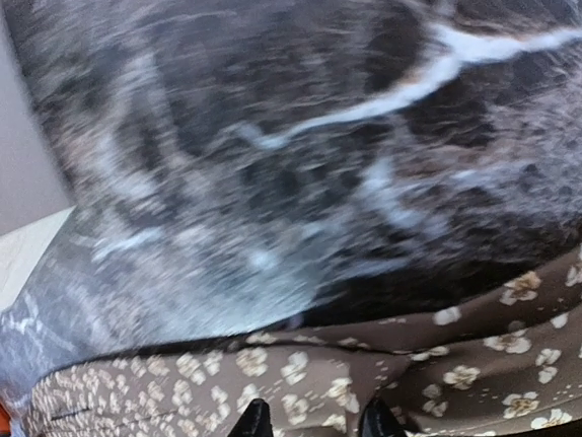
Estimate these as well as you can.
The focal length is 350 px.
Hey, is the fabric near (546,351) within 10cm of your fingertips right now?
Yep.
